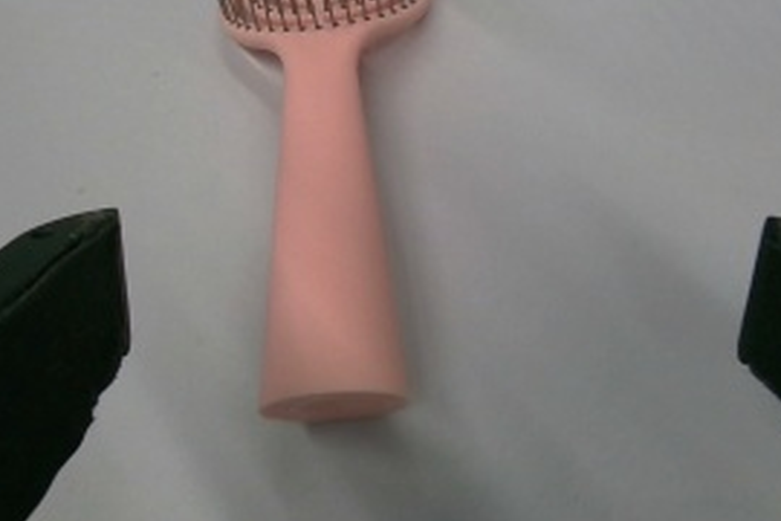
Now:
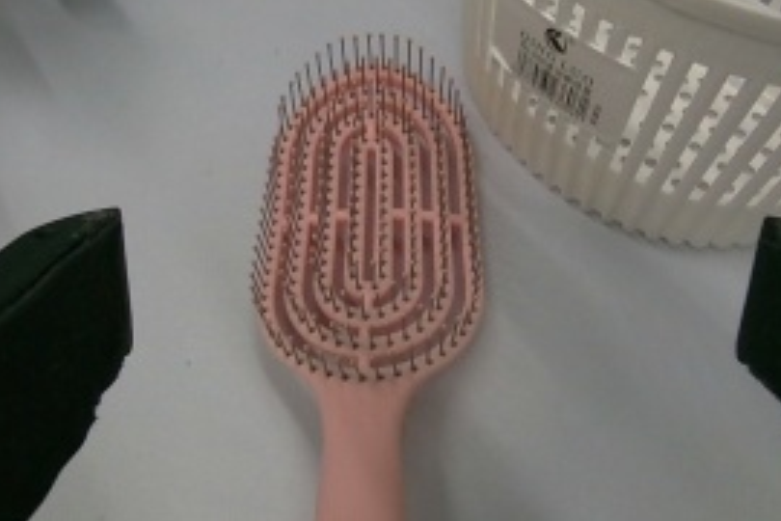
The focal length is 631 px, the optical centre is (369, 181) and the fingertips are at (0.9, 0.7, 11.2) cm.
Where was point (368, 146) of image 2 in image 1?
out of view
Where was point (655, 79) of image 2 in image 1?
out of view
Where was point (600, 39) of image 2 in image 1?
out of view
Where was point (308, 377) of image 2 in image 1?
[264, 38]
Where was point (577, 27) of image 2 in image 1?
out of view
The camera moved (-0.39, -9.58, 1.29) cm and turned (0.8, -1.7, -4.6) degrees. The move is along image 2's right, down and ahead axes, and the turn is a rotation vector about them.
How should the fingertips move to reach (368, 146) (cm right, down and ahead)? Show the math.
In image 1: out of view, so can't triangulate
Depth by eye: about 22.3 cm
Right of the camera = (x - centre x) * depth / focal length = (368 - 369) * 22.3 / 631 = 0.0 cm
Down from the camera = (y - centre y) * depth / focal length = (146 - 181) * 22.3 / 631 = -1.2 cm
Offset = (right, down, depth) - fingertips = (0.0, -1.2, 22.3) - (0.9, 0.7, 11.2) = (-0.9, -1.9, 11.1) cm
Between the fingers? no
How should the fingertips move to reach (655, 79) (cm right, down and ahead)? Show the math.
In image 1: out of view, so can't triangulate
Depth by eye: about 16.1 cm
Right of the camera = (x - centre x) * depth / focal length = (655 - 369) * 16.1 / 631 = 7.3 cm
Down from the camera = (y - centre y) * depth / focal length = (79 - 181) * 16.1 / 631 = -2.6 cm
Offset = (right, down, depth) - fingertips = (7.3, -2.6, 16.1) - (0.9, 0.7, 11.2) = (6.4, -3.3, 4.9) cm
Between the fingers? no
